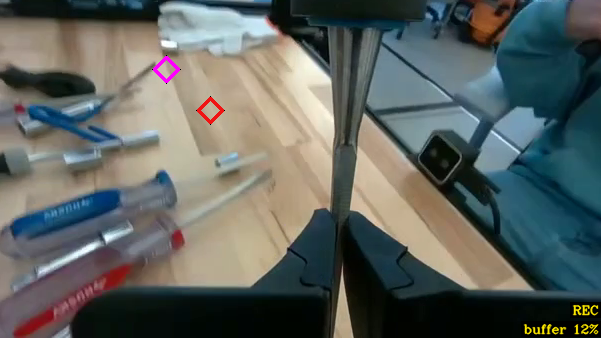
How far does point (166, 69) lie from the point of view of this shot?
It's about 42.1 cm away.
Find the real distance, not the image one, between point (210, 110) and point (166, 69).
10.5 cm or so.
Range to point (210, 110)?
It's about 37.4 cm away.
